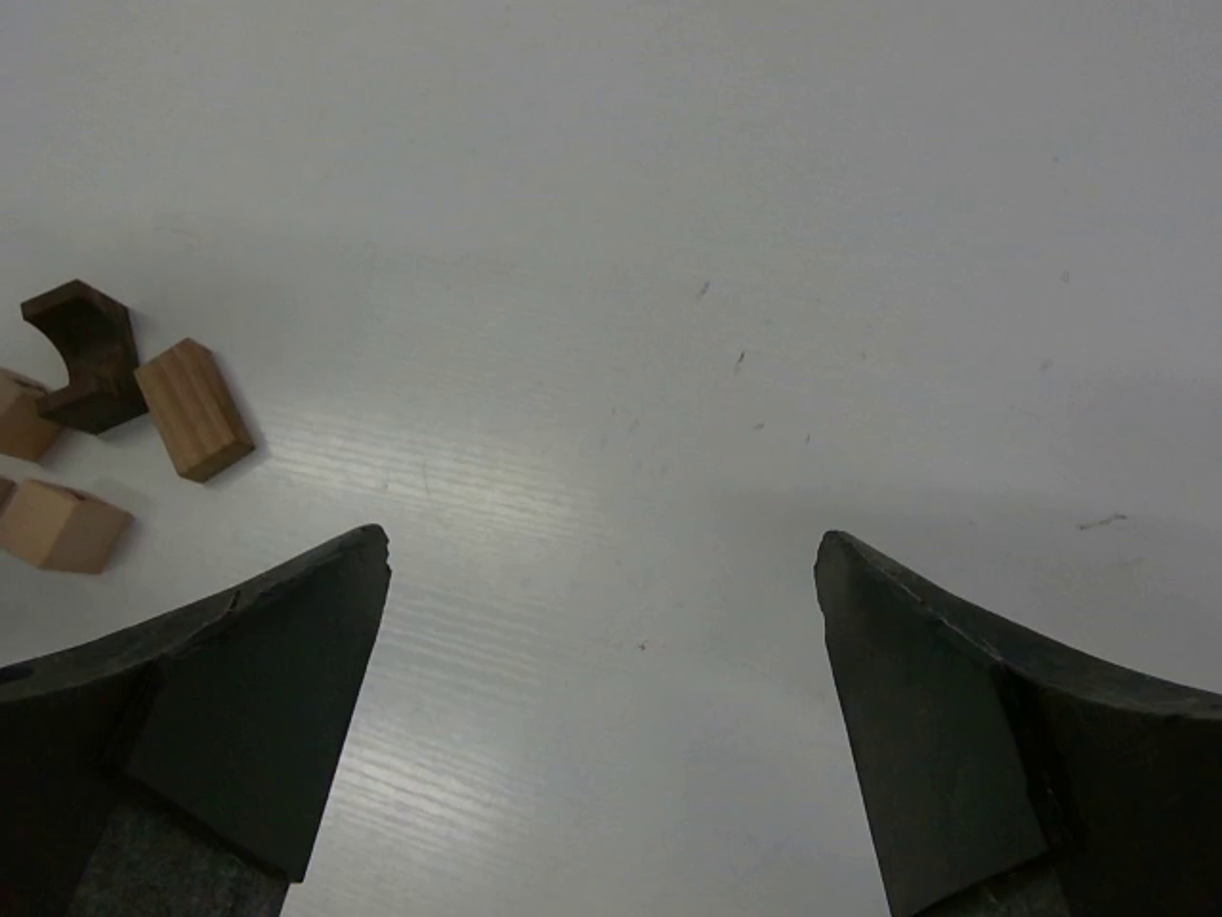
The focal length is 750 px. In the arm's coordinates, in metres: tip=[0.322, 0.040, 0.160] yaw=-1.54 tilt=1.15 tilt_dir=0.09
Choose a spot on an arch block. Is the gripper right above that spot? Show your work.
Arch block: pixel (83, 352)
Going straight down, the gripper lands at: (671, 604)
Offset right in the image ≈ -0.267 m
Offset up in the image ≈ 0.113 m
Image right, in the arm's axes = (cos(yaw), sin(yaw)) = (cos(-1.54), sin(-1.54)) = (0.031, -1.000)
Image up, in the arm's axes = (-sin(yaw), cos(yaw)) = (1.000, 0.031)
Move = offset right · image right + offset up · image up = -0.267 · (0.031, -1.000) + 0.113 · (1.000, 0.031) = (0.105, 0.271) m
Goal = tip + move = (0.322, 0.040) + (0.105, 0.271) = (0.427, 0.311) m
Length of the move = √(0.105² + 0.271²) = 0.291 m
Lined up (within 0.02 m)? 0.291 ≥ 0.02, so no
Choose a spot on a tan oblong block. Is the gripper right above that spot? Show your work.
Tan oblong block: pixel (193, 405)
Going straight down, the gripper lands at: (671, 604)
Offset right in the image ≈ -0.205 m
Offset up in the image ≈ 0.084 m
Image right, in the arm's axes = (cos(yaw), sin(yaw)) = (cos(-1.54), sin(-1.54)) = (0.031, -1.000)
Image up, in the arm's axes = (-sin(yaw), cos(yaw)) = (1.000, 0.031)
Move = offset right · image right + offset up · image up = -0.205 · (0.031, -1.000) + 0.084 · (1.000, 0.031) = (0.078, 0.208) m
Goal = tip + move = (0.322, 0.040) + (0.078, 0.208) = (0.400, 0.248) m
Length of the move = √(0.078² + 0.208²) = 0.222 m
Lined up (within 0.02 m)? 0.222 ≥ 0.02, so no
